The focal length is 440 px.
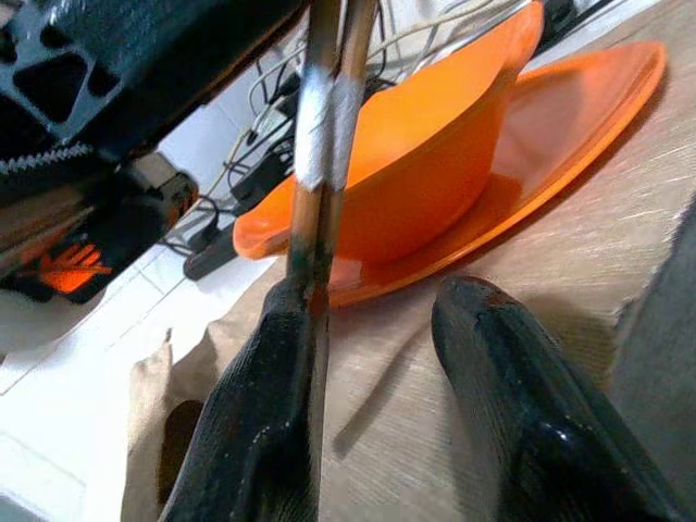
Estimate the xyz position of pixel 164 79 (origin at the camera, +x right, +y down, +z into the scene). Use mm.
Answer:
(-33, -32, 80)

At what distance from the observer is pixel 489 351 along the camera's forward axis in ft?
0.224

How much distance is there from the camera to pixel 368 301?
199mm

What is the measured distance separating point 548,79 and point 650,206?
0.481 ft

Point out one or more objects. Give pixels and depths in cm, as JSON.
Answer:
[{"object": "chopsticks", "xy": [327, 120], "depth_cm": 9.4}, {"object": "orange bowl", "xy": [435, 141], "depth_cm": 15.5}, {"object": "orange plate", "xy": [564, 120], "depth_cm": 20.0}]

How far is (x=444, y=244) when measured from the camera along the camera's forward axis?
189mm

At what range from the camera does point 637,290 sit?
109mm

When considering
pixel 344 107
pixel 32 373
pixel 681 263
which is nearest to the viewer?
pixel 344 107

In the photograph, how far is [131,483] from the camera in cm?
20.2

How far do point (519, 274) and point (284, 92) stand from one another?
56.9 centimetres

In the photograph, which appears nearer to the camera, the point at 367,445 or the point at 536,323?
the point at 536,323

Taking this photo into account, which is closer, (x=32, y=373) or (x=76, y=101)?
(x=76, y=101)

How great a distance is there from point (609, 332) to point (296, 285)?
7.7cm

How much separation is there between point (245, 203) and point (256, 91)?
0.310 m

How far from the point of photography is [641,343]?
107 millimetres

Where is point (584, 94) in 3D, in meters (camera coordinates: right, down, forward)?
(0.112, -0.076, 0.204)

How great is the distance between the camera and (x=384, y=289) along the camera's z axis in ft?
0.624

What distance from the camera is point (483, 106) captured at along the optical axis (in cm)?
15.7
